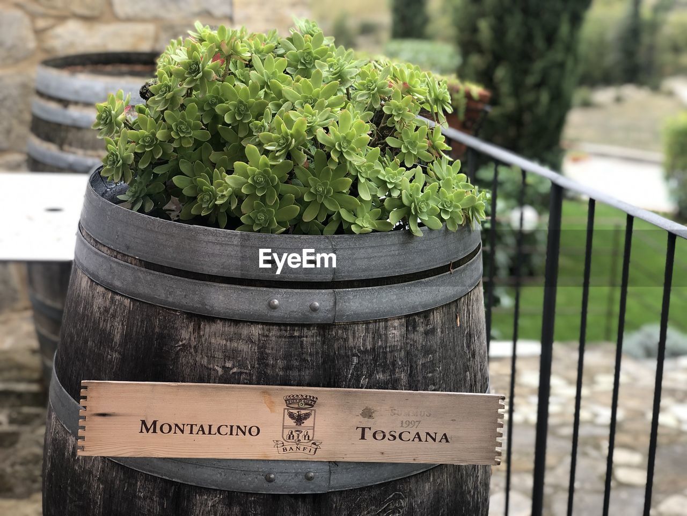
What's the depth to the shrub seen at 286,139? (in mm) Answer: 1622 mm
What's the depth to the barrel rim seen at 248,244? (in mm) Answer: 1617 mm
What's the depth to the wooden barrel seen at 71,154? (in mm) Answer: 2816 mm
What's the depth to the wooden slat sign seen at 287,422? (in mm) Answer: 1648 mm
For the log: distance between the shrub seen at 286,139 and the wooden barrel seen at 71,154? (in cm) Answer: 133 cm
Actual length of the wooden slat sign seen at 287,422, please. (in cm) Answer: 59 cm
